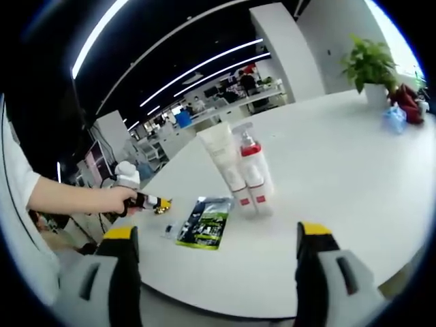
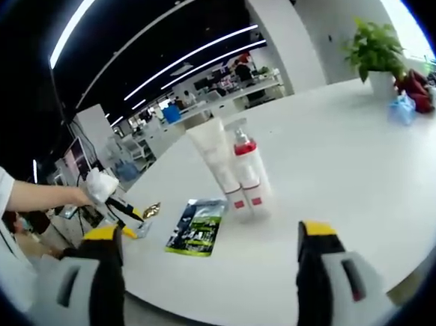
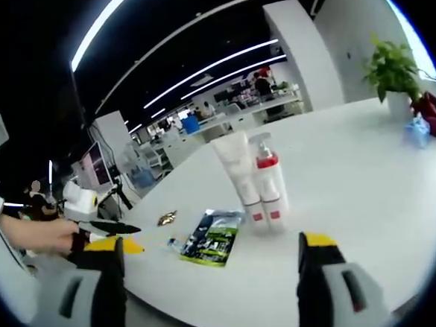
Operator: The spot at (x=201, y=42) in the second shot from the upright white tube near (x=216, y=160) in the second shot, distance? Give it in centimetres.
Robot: ~466.0 cm.
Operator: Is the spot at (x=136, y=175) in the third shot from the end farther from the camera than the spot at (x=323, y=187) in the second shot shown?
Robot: Yes.
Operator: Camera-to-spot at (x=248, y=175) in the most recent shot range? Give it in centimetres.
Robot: ~25.1 cm.
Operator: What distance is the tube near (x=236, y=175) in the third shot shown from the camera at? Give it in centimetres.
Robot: ~26.5 cm.
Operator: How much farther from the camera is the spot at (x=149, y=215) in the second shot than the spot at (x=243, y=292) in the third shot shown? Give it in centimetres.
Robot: 25.6 cm.
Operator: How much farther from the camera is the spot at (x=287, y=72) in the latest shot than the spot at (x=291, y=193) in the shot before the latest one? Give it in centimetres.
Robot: 447.8 cm.
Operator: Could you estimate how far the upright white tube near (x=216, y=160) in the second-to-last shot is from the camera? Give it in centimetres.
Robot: ~26.0 cm.
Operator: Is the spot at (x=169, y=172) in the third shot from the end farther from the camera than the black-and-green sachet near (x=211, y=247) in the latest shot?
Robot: Yes.
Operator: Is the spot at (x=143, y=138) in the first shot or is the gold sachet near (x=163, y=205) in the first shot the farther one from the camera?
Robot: The spot at (x=143, y=138) in the first shot.
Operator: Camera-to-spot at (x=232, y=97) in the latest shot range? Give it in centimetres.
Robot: ~472.9 cm.
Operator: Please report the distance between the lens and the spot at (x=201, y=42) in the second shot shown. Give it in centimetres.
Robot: ~345.1 cm.
